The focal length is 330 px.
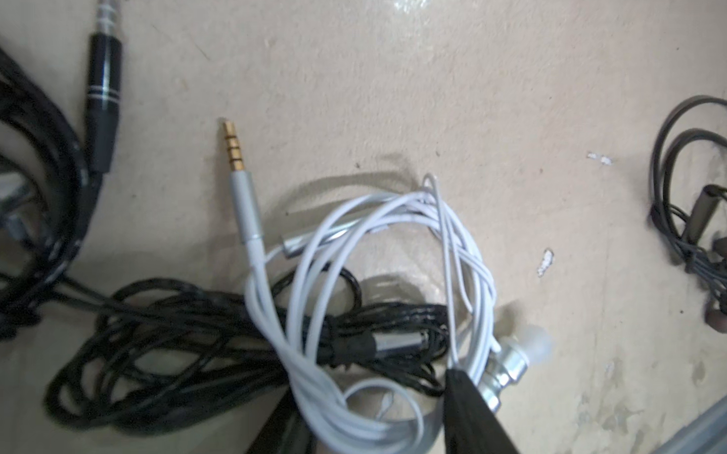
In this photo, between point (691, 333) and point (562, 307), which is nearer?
point (562, 307)

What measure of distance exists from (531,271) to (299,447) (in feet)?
0.319

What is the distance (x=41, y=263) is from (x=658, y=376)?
23.5 cm

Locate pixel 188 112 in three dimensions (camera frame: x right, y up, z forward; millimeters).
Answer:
(-43, 27, 83)

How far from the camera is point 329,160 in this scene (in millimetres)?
95

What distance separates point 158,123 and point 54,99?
0.063ft

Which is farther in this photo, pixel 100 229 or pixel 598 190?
pixel 598 190

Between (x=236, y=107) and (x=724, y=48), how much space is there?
241 mm

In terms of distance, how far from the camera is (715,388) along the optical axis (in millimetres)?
181

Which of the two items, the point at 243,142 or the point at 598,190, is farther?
the point at 598,190

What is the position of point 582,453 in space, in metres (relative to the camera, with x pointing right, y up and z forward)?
(0.095, -0.091, 0.146)

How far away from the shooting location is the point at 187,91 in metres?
0.082

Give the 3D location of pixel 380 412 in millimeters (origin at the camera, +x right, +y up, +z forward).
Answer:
(6, -53, 107)

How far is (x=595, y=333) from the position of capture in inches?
5.56

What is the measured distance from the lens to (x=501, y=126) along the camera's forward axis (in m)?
0.114

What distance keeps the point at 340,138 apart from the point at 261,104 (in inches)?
0.89

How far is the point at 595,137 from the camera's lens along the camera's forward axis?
130 millimetres

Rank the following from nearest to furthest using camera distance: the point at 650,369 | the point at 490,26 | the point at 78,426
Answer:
1. the point at 78,426
2. the point at 490,26
3. the point at 650,369

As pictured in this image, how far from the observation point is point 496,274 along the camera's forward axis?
120 millimetres

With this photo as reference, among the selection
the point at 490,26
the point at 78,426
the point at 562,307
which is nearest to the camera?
the point at 78,426

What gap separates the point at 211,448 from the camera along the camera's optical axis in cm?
9.4

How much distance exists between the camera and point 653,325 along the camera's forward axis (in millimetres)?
155

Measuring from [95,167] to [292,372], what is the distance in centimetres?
5.9
